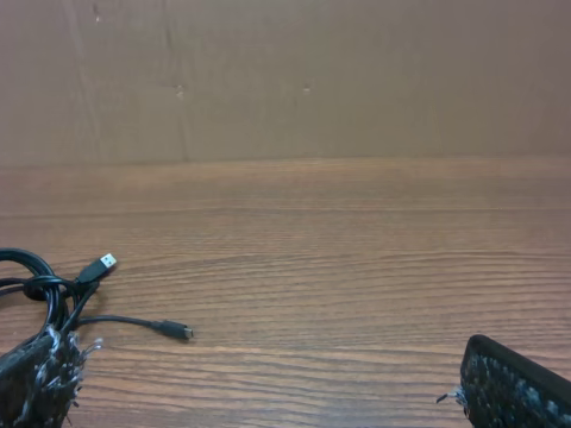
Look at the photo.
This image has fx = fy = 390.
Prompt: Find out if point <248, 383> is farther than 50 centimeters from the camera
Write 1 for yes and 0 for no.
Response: 0

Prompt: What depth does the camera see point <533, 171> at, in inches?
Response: I'd estimate 21.9 inches.

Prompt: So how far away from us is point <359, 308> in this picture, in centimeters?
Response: About 34.2 centimeters from the camera.

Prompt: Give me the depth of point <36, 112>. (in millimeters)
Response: I'd estimate 603 millimeters.

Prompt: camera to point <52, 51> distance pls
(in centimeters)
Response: Close to 55.7 centimeters.

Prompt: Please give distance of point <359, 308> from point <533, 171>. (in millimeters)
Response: I get 389 millimeters.

